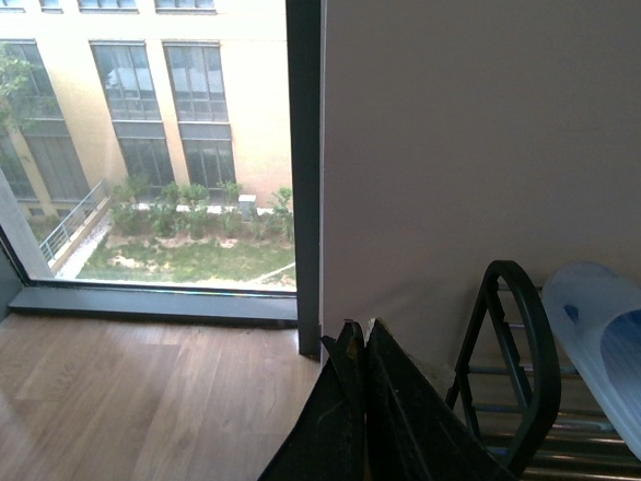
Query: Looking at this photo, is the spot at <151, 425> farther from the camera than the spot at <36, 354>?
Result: Nope
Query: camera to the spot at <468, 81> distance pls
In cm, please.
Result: 39.4
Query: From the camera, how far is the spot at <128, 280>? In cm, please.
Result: 109.6
